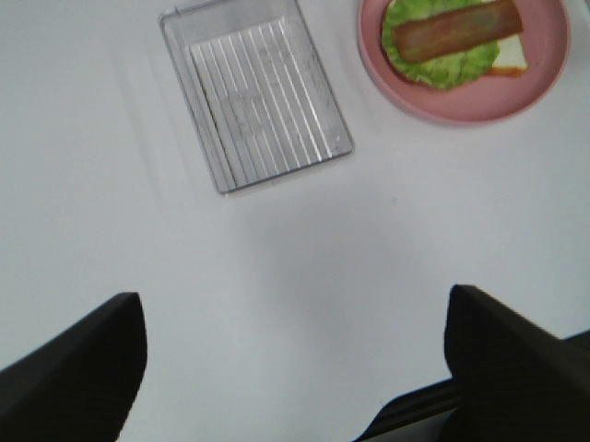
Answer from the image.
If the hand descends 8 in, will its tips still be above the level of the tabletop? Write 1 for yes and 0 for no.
1

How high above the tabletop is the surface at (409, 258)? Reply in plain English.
Its height is 0 in.

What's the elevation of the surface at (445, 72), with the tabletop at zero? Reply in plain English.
Its height is 1 in.

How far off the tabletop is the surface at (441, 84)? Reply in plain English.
Its height is 1 in.

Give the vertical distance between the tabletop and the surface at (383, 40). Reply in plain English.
It's 1 in up.

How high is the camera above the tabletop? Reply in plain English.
The camera is at 17 in.

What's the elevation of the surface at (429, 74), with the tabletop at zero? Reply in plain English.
It's 1 in up.

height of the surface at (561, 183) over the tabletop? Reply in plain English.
It's 0 in up.

